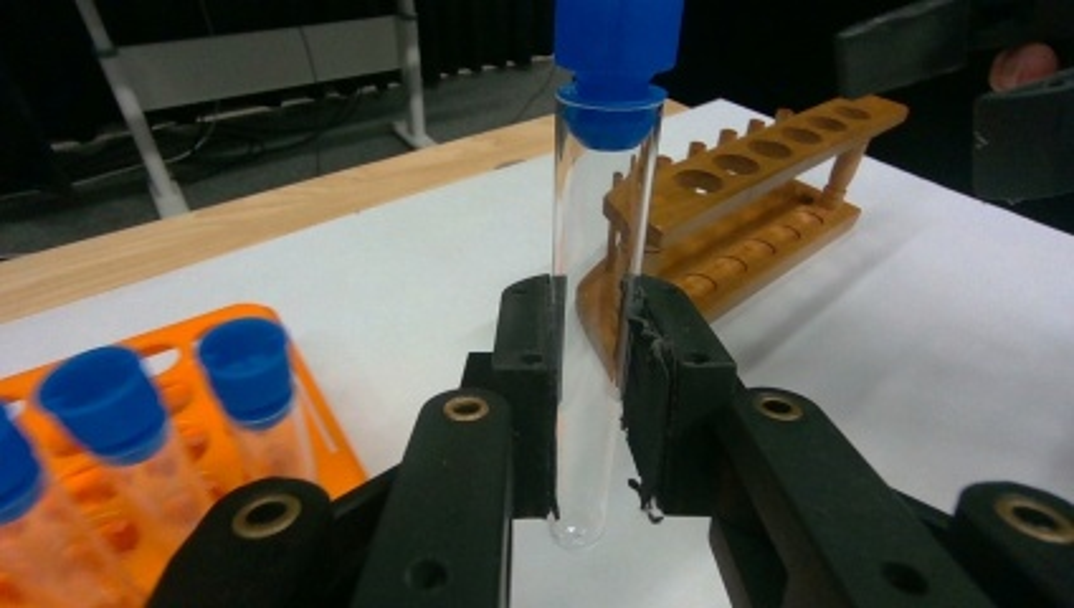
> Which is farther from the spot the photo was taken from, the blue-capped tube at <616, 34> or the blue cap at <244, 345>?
blue cap
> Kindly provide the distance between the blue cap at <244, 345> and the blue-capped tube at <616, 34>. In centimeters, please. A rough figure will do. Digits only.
9
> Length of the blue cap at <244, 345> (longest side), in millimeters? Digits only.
22
